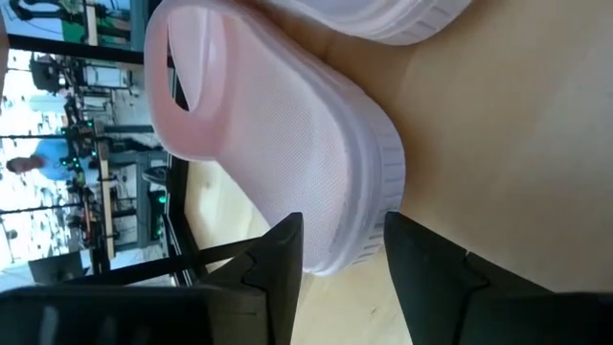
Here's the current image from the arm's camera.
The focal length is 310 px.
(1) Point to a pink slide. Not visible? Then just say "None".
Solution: (286,164)
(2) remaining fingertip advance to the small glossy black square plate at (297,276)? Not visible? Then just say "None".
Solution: None
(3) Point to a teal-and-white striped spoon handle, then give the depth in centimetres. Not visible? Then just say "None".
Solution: None
